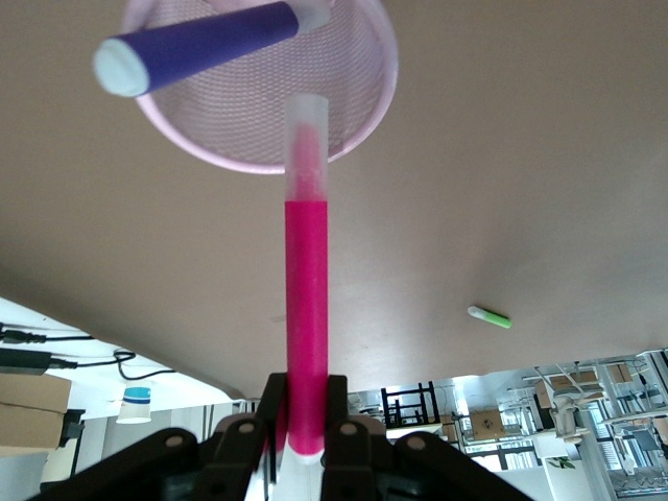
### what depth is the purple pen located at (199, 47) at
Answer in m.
0.13 m

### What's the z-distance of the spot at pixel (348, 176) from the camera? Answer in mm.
336 mm

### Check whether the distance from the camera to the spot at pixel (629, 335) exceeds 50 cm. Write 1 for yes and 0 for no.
1

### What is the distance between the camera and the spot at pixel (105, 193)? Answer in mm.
325 mm

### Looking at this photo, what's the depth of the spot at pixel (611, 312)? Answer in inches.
29 in

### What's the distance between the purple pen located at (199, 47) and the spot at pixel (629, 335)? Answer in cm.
110 cm

